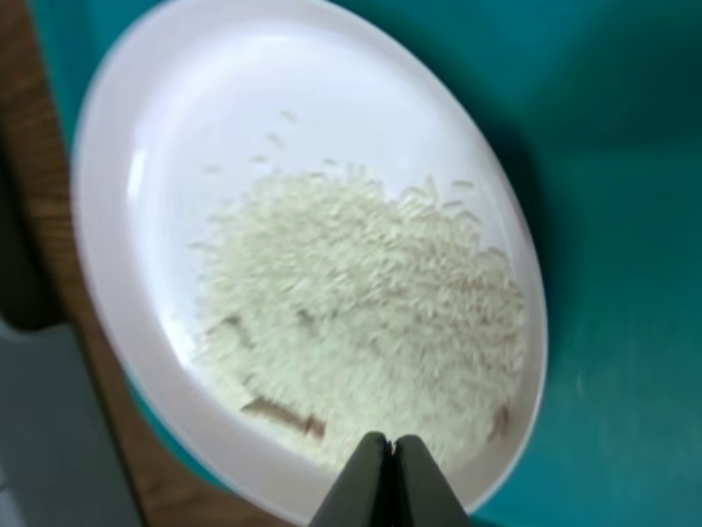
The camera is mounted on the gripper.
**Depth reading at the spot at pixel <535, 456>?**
About 16.4 centimetres.

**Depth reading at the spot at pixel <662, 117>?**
About 11.9 centimetres.

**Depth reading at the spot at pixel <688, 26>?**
About 11.2 centimetres.

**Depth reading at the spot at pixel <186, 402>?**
About 22.8 centimetres.

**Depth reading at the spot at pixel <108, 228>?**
About 21.6 centimetres.

